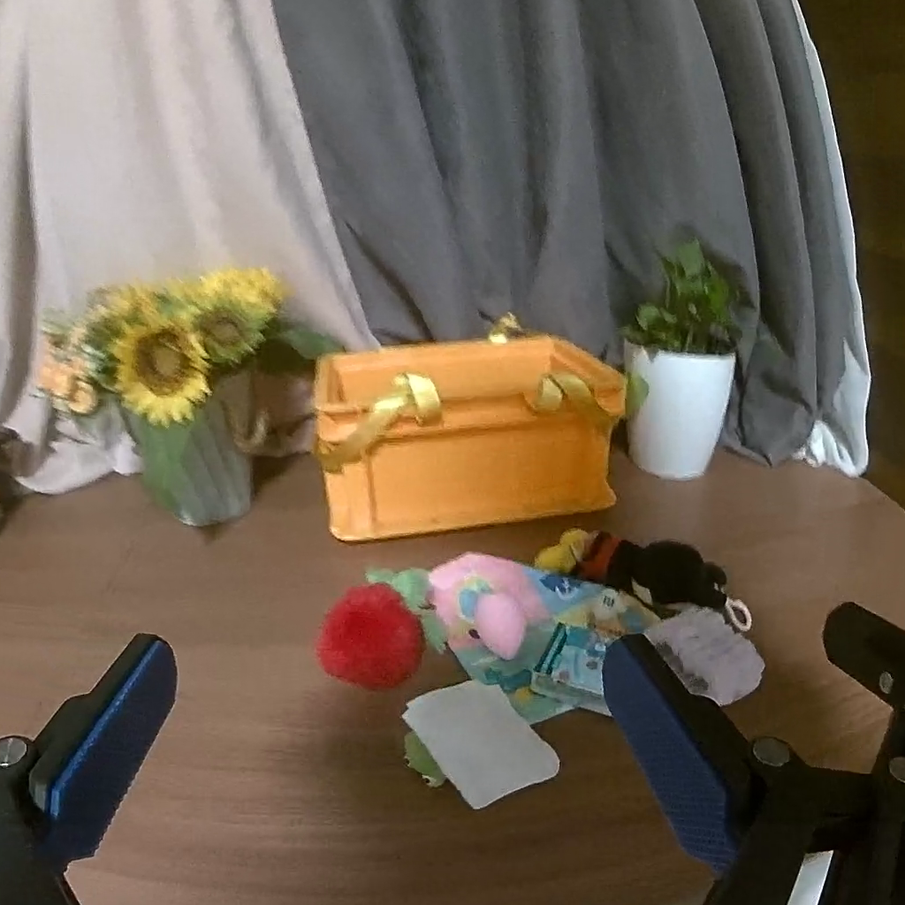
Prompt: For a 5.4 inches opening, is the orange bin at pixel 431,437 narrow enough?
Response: No

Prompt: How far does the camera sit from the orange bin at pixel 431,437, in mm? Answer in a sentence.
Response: The distance between the lens and the orange bin at pixel 431,437 is 486 millimeters.

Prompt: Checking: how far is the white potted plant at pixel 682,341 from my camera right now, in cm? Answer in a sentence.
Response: The camera is separated from the white potted plant at pixel 682,341 by 55.8 centimeters.

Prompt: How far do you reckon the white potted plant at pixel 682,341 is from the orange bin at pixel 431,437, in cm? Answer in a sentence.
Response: The actual distance between the white potted plant at pixel 682,341 and the orange bin at pixel 431,437 is close to 34.0 centimeters.

